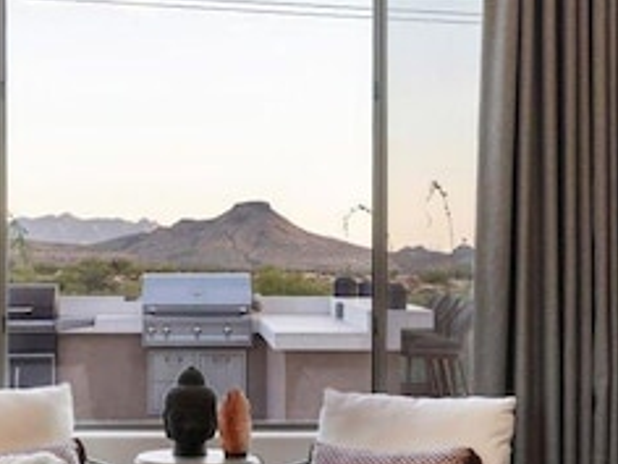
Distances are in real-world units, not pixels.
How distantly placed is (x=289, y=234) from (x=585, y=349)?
1174 millimetres

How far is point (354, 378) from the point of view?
565cm

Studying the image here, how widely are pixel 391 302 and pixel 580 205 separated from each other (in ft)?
2.64

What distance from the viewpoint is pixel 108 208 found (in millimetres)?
5528

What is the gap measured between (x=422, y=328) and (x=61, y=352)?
1398 mm

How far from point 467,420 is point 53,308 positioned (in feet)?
5.42

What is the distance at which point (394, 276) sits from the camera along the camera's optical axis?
5658mm

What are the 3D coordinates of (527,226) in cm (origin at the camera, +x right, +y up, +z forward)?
(79, 2, 538)

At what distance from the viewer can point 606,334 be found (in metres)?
5.38

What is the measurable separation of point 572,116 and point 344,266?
1018 mm

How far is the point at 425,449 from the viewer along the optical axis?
491 centimetres

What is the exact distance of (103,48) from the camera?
18.1 ft

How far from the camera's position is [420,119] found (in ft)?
18.5

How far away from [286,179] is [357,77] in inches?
18.8

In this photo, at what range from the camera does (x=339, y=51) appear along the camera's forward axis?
5.61 metres

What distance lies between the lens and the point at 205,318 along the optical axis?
5.60 meters

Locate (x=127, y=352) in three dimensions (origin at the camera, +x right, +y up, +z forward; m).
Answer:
(-0.70, -0.46, 5.57)

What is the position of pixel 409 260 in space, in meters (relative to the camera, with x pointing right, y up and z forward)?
(0.39, -0.11, 5.67)
